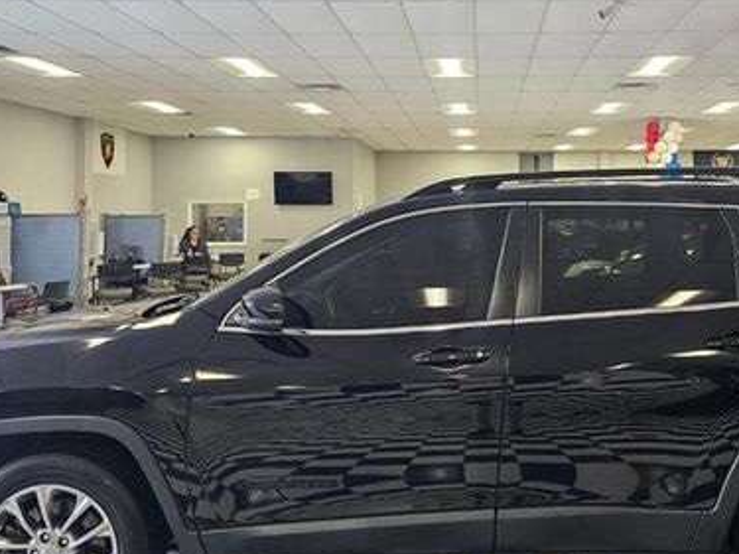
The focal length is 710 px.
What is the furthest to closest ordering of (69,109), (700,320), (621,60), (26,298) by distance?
(69,109) > (26,298) > (621,60) > (700,320)

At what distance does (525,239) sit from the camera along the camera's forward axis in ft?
7.46

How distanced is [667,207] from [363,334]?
1.07 m

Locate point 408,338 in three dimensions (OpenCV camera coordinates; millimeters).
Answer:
(129, 183, 2224)

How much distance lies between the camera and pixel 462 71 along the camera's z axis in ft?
26.2

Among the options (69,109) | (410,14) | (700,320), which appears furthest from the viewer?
(69,109)

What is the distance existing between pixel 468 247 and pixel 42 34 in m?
5.99

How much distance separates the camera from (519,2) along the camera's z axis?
17.4ft

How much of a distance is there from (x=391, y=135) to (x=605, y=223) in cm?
1237

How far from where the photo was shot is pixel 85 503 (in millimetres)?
2398

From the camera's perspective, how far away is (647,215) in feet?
7.34

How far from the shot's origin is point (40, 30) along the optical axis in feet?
21.9

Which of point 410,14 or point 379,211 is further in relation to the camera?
point 410,14

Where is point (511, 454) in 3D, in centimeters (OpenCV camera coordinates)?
(43, 53, 216)

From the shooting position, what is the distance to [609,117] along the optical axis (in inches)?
443

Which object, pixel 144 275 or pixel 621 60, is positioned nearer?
pixel 621 60

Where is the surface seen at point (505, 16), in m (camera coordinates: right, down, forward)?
(1.14, -2.19, 5.71)

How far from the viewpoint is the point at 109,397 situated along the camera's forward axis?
2338 millimetres

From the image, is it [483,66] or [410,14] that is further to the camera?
[483,66]

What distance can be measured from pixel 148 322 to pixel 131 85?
7.67 m

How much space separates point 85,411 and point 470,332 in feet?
3.91

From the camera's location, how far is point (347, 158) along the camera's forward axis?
1497 cm

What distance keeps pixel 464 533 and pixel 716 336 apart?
0.96 metres
